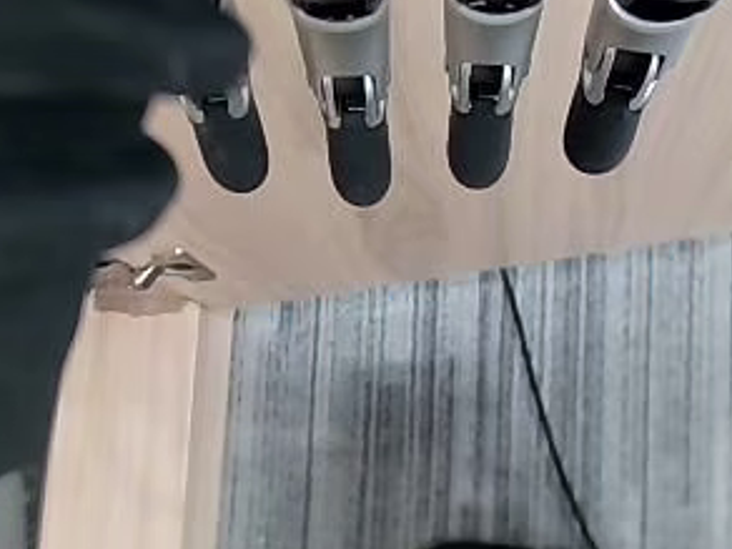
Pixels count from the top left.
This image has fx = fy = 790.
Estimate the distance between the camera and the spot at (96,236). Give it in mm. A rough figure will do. Its depth is about 64 millimetres.
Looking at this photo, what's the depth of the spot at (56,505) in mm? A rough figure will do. 565 millimetres or so.
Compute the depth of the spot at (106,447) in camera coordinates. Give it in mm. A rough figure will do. About 569 millimetres from the camera.
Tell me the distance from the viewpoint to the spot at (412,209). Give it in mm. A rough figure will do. Somewhere near 469 millimetres.
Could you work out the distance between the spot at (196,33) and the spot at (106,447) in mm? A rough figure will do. Somewhere around 554 millimetres.
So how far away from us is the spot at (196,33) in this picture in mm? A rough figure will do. The spot at (196,33) sits about 66 millimetres away.
